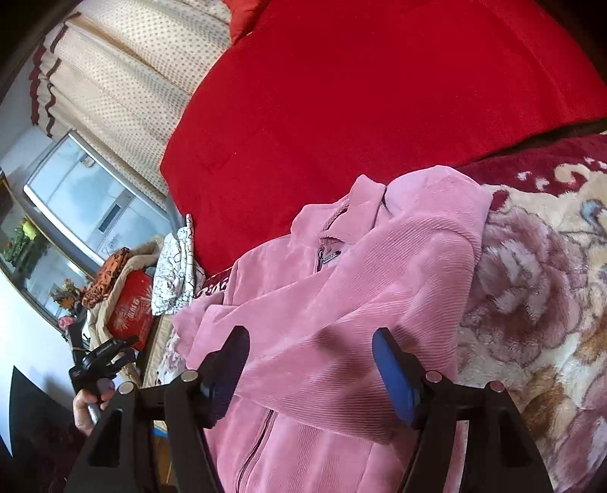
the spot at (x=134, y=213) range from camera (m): 1.026
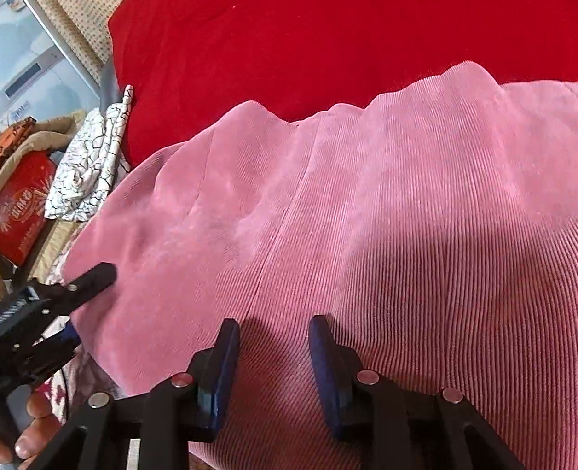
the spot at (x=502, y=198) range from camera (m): 0.095
